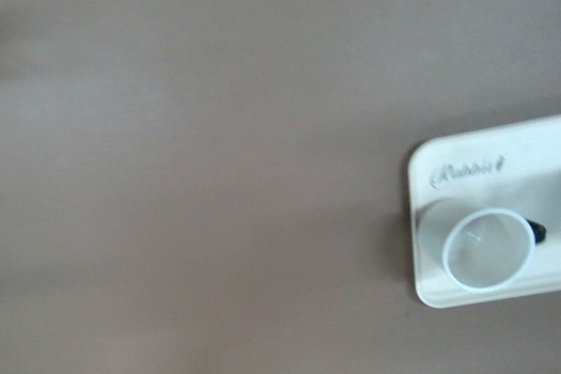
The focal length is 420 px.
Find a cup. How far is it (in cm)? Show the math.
Position in the image: (486, 247)
Endpoints: (466, 289), (482, 205)
Apparent size = sqrt((482 - 466)^2 + (289 - 205)^2) = 86 px
True size ≈ 9.6 cm
Depth = focal length * true size / apparent size = 420 * 9.6 / 86 = 46.9 cm
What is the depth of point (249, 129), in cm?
49.8
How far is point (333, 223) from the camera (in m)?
0.531
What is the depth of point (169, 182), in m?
0.520
